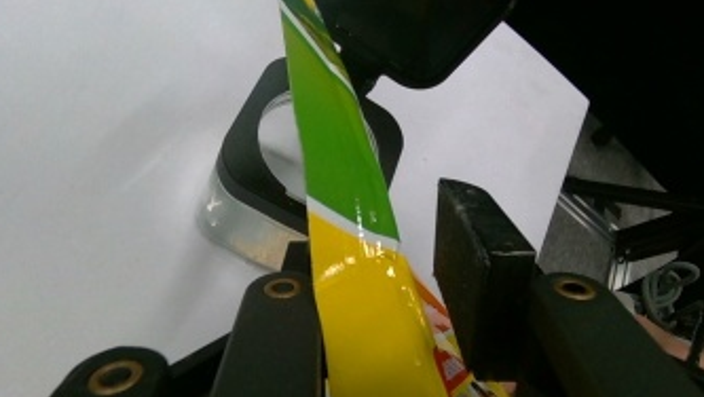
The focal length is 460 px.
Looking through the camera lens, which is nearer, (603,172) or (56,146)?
(56,146)

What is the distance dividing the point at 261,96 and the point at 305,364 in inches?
6.19

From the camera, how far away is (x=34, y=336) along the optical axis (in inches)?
7.91

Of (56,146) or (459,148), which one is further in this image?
(459,148)

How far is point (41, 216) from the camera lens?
218mm

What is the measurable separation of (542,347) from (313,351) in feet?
0.123

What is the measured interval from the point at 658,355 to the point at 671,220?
157.8 centimetres

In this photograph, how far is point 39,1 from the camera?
255 millimetres

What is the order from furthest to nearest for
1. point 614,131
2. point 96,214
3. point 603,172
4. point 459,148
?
point 603,172
point 614,131
point 459,148
point 96,214

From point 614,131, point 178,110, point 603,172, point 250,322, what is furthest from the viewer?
point 603,172

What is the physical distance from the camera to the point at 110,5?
273 millimetres

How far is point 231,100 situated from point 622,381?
0.876 ft

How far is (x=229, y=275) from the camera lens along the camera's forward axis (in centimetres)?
24.8

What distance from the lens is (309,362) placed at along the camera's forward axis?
0.202 feet

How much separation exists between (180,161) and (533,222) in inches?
10.44

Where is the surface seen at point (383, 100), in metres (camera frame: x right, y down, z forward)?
(0.023, -0.072, 0.338)

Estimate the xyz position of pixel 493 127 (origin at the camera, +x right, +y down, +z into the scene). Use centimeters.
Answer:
(11.7, -5.8, 38.0)

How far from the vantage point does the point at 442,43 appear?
0.661 feet

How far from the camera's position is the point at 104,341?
212 mm

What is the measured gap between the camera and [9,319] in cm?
19.9

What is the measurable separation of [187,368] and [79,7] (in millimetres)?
270

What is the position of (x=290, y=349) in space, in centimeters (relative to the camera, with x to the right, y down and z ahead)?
(-0.9, 2.1, 6.4)

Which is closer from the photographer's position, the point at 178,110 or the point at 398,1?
the point at 398,1
